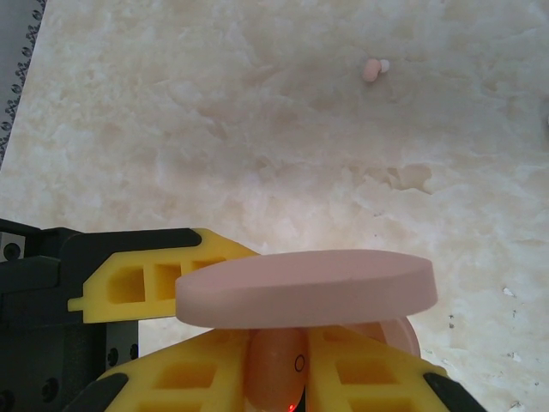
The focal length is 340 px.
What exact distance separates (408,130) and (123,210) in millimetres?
327

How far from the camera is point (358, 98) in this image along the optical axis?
0.339m

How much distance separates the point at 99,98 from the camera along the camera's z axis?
42.6cm

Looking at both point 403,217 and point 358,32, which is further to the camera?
point 358,32

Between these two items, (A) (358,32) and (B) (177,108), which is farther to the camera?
(B) (177,108)

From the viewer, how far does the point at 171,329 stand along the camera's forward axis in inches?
14.52

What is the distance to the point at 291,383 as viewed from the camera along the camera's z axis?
8.2cm

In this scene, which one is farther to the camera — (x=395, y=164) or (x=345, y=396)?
(x=395, y=164)

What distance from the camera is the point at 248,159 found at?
0.364 m

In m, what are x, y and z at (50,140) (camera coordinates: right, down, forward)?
(-0.297, -0.092, 0.442)

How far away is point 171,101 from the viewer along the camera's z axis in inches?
15.62

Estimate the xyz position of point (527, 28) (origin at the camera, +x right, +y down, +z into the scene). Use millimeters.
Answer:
(230, -164, 304)

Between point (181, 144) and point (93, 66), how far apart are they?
6.91 inches

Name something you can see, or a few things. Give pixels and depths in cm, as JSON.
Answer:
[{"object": "pink earbud", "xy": [273, 365], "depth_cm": 8.1}]

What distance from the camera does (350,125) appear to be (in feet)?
1.110

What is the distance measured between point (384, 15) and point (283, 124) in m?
0.149

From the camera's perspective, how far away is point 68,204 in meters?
0.423

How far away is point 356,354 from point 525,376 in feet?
0.998
